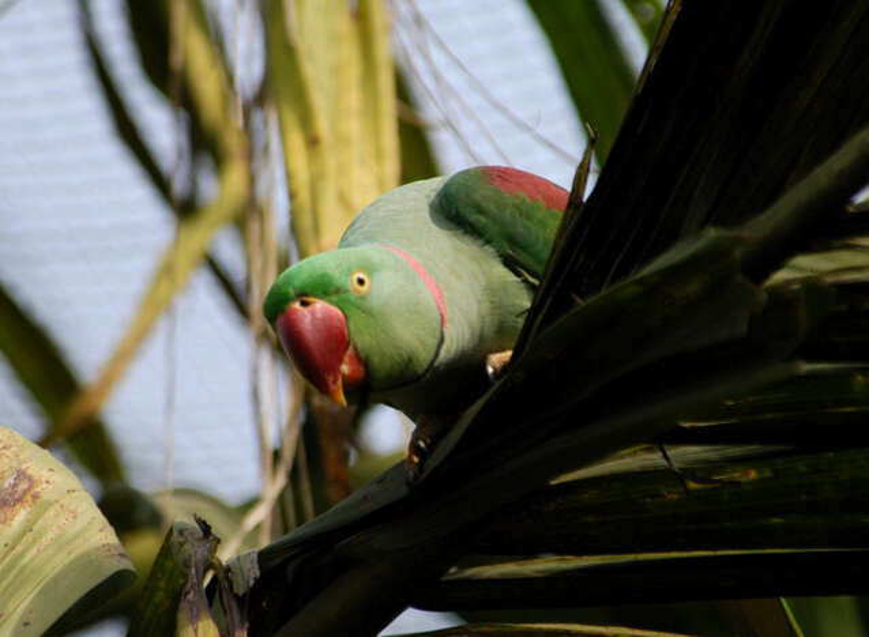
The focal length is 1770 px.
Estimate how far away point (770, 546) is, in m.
0.463
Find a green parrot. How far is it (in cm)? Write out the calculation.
Position in the image: (420, 294)
Edges: (313, 384), (556, 185)
Span in pixels = √((556 − 313)² + (384 − 185)²) = 314 px
True span ≈ 11.5 cm
Depth = focal length × true span ÷ span in pixels = 1770 × 11.5 ÷ 314 = 64.8 cm
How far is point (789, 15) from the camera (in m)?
0.426
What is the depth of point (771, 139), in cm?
43.3
